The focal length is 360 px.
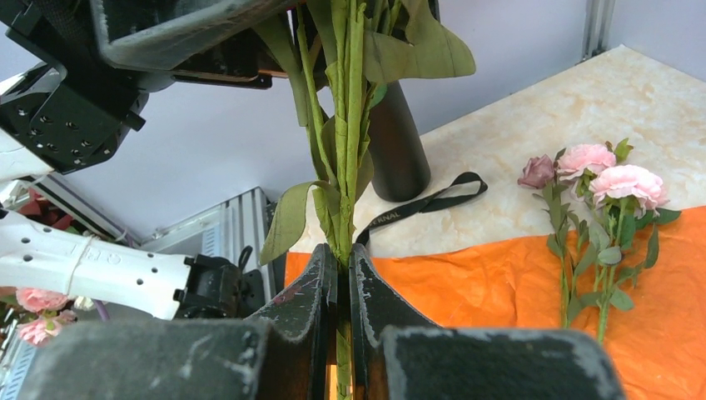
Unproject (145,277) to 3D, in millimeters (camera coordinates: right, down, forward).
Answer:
(-232, 83, 399)

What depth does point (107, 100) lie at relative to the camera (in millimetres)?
220

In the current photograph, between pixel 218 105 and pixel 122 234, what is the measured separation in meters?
0.35

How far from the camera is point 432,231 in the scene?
53.7 centimetres

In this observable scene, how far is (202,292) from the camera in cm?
42.2

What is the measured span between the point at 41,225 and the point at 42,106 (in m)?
0.23

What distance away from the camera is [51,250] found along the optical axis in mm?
366

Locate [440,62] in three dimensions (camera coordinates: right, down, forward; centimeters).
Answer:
(3.1, -4.9, 12.5)

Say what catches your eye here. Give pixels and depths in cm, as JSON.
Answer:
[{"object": "black vase", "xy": [398, 142], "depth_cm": 51.2}, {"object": "ribbon", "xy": [425, 205], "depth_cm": 56.7}]

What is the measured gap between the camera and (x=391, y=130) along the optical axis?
0.50 meters

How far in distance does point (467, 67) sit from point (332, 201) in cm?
6.8

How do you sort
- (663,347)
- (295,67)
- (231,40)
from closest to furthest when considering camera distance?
(295,67), (231,40), (663,347)

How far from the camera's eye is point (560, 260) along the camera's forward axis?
444 mm

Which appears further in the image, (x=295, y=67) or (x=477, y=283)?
(x=477, y=283)

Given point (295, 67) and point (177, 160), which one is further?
point (177, 160)

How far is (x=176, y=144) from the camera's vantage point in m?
0.64

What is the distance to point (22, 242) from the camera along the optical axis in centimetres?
35.5

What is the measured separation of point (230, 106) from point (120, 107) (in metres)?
0.41
